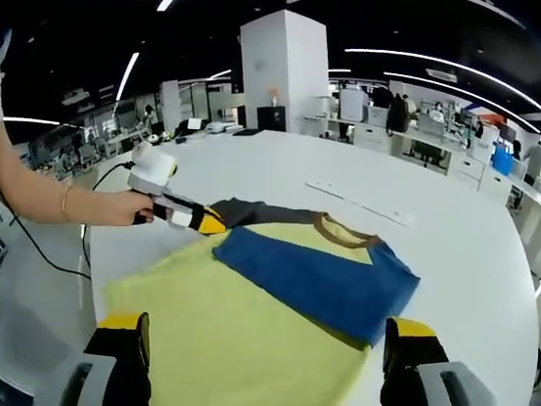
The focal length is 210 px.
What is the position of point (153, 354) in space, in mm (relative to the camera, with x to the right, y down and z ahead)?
(-142, 180, 170)

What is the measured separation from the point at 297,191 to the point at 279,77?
8.650ft

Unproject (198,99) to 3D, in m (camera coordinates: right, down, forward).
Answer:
(-2.090, -3.110, 5.311)

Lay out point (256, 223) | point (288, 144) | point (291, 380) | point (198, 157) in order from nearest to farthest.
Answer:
1. point (291, 380)
2. point (256, 223)
3. point (198, 157)
4. point (288, 144)

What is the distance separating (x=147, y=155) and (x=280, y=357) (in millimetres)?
316

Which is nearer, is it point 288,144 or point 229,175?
point 229,175

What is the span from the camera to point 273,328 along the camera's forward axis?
216 millimetres

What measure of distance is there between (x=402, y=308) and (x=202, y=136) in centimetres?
159.4

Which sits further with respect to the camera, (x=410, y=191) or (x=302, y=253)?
(x=410, y=191)

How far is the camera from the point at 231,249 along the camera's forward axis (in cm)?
33.7

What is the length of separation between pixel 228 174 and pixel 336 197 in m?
0.354

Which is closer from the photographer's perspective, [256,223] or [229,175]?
[256,223]

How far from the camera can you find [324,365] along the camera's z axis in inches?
6.61

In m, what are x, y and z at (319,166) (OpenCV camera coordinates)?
(0.174, -0.131, 0.720)

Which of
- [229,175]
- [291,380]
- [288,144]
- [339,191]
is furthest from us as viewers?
[288,144]

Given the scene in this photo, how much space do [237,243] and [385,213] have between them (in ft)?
1.131

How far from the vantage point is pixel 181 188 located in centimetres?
59.9

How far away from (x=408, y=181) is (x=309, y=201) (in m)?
0.417

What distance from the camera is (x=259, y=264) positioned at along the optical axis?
308mm

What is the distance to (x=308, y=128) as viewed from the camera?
9.582 feet

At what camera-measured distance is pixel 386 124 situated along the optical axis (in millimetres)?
1912

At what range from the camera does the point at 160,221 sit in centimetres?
43.7

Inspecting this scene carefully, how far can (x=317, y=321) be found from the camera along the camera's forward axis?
0.726 feet
